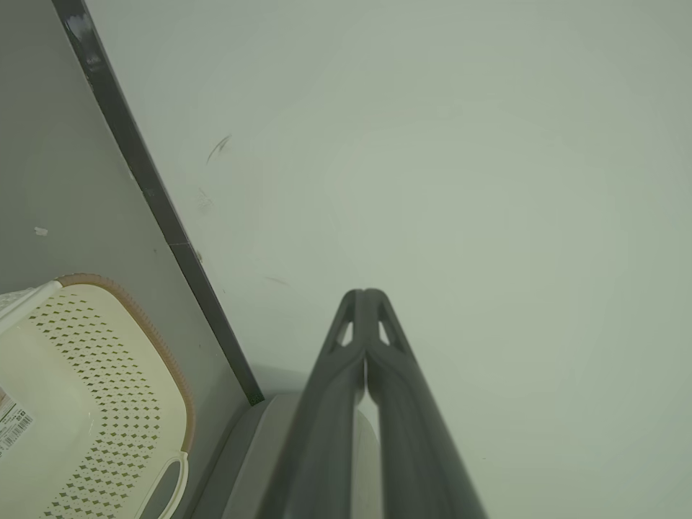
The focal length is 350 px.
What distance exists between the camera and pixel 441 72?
0.427 metres

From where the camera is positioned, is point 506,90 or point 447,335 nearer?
point 506,90

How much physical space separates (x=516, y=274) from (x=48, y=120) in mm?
684

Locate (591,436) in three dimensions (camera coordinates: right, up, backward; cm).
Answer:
(48.0, -34.9, -66.1)

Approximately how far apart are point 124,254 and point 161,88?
0.262 meters

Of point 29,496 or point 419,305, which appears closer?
point 29,496

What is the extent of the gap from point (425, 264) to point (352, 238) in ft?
0.418

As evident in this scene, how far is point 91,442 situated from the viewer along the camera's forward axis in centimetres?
46.0

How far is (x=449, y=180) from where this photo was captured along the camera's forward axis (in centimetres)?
49.3

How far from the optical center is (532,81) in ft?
1.300

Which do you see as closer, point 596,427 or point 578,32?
point 578,32

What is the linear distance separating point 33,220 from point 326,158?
0.378m

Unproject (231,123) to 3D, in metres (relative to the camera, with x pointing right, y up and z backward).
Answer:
(-0.170, 0.202, -0.532)

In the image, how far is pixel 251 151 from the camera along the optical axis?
1.804ft

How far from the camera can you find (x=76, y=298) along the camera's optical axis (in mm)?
397

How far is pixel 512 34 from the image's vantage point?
0.381 m

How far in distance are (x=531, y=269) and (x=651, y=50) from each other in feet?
1.002

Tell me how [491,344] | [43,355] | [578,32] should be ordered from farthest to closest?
[491,344], [43,355], [578,32]

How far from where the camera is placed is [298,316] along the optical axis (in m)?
0.717

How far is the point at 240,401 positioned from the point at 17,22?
30.79 inches

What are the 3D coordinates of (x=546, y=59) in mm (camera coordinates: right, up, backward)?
(227, 227, -378)

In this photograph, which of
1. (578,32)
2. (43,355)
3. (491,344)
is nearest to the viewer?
(578,32)

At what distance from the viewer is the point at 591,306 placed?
0.524 meters
